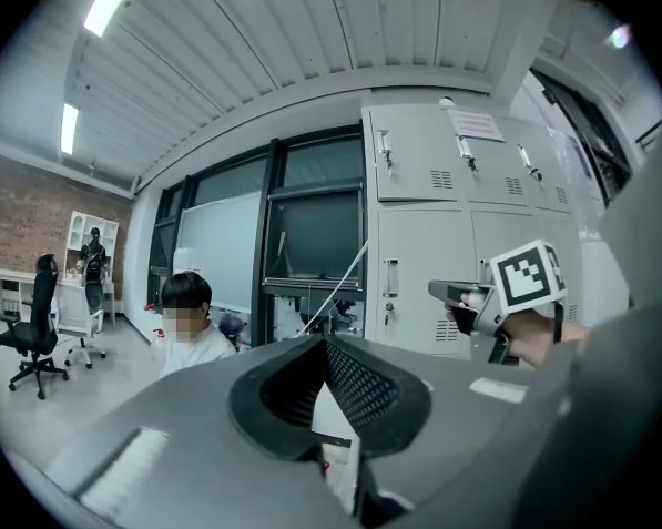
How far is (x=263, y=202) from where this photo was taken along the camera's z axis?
1441 mm

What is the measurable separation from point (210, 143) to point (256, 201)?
1.054m

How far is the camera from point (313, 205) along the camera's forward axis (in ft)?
4.792

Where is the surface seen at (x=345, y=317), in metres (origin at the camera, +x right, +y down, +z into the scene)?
(0.139, 0.515, 1.576)

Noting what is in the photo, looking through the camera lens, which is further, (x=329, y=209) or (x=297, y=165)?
(x=297, y=165)

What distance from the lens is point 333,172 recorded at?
1488 millimetres

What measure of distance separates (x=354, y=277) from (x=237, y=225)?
4.463ft

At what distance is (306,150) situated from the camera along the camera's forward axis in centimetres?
158.4

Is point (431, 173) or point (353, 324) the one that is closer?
point (431, 173)

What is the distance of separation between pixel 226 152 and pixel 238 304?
1868 millimetres

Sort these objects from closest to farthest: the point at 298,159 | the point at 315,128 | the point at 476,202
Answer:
the point at 476,202 < the point at 315,128 < the point at 298,159

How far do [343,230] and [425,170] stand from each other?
0.963 m

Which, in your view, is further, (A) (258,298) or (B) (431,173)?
(A) (258,298)

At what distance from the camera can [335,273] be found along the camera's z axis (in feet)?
4.652

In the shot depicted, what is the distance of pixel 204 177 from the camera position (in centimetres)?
202.8

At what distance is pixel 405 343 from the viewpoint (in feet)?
1.425

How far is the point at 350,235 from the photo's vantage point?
4.495 ft

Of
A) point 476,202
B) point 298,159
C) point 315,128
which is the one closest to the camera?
point 476,202

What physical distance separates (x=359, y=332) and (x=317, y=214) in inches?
46.12

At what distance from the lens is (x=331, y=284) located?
1.291 metres

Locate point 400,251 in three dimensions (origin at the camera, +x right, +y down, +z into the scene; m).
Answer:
(0.201, -0.037, 0.459)

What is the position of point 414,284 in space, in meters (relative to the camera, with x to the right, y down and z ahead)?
(0.234, 0.058, 0.443)

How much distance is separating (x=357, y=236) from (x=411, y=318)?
0.995 meters
